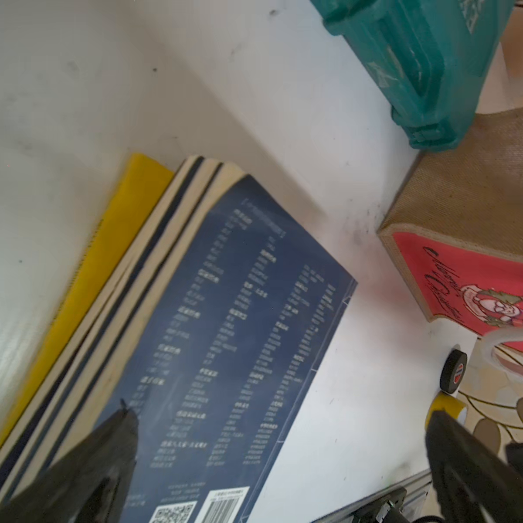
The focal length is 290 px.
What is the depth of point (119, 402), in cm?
11.2
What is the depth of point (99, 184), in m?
0.156
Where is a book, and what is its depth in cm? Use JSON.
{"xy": [203, 344], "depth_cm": 12.9}
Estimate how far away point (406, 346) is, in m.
0.462
